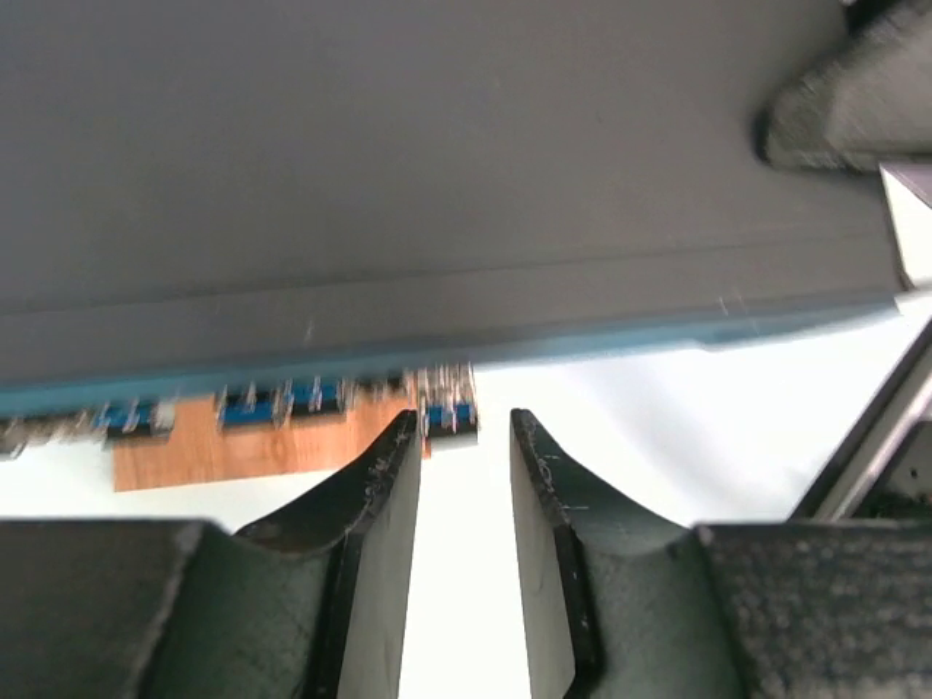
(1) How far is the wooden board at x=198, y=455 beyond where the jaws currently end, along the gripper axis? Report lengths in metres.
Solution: 0.117 metres
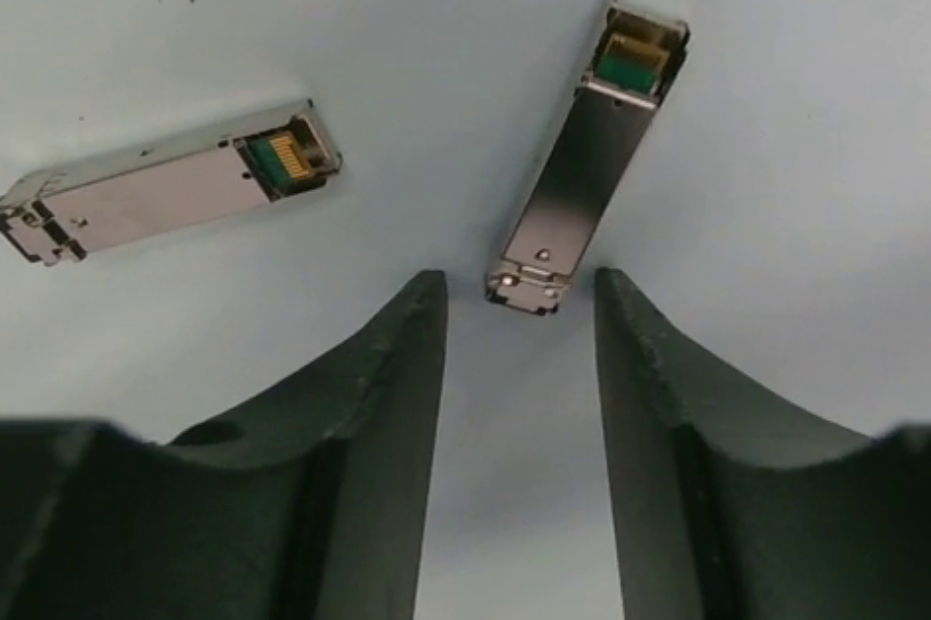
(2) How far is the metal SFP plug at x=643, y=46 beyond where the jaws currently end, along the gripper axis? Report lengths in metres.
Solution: 0.011 metres
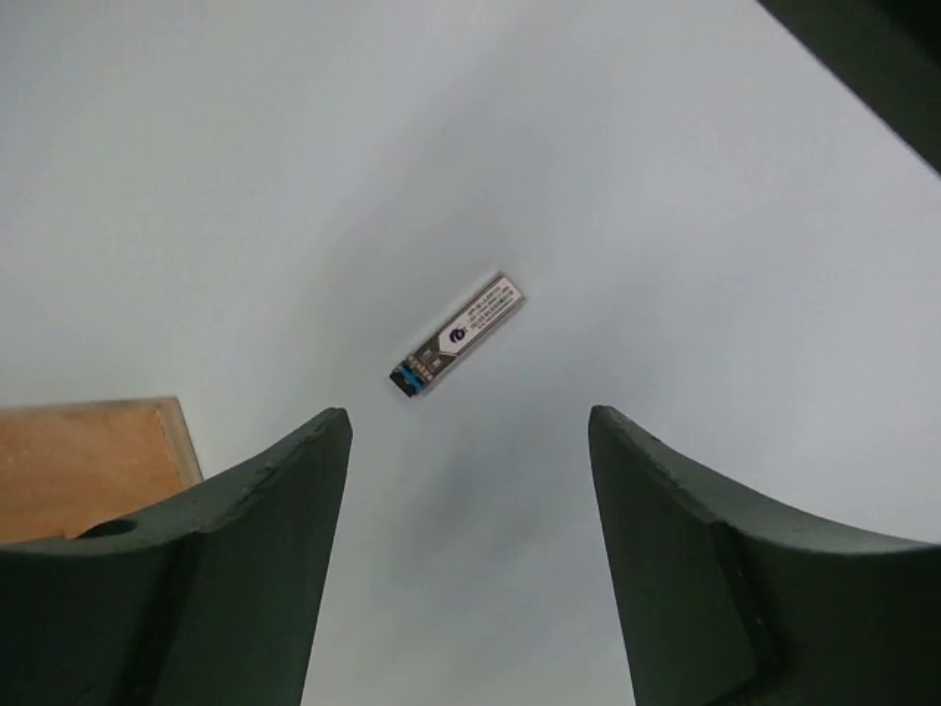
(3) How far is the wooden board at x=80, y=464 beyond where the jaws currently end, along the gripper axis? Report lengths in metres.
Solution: 0.043 metres
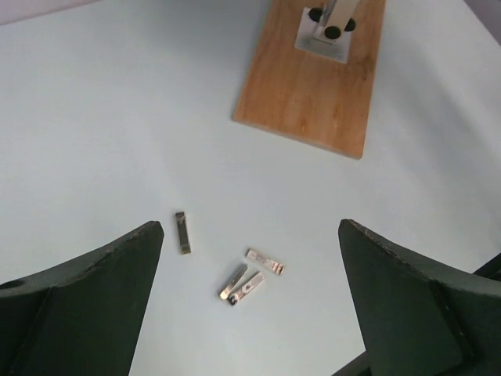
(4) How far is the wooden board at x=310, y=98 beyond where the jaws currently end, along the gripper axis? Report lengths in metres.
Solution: 0.365 metres
